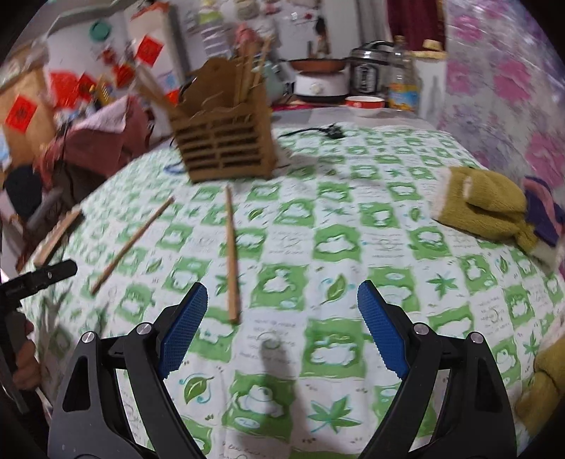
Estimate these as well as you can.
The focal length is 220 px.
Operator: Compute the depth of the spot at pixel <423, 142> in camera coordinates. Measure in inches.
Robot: 14 inches.
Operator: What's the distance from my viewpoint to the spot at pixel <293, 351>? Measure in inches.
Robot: 5 inches.
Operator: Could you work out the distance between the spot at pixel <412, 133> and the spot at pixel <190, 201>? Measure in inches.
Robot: 19 inches.
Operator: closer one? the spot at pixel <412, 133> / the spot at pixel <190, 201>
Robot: The spot at pixel <190, 201>.
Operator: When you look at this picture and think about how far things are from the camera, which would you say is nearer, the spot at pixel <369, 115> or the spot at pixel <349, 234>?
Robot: The spot at pixel <349, 234>.
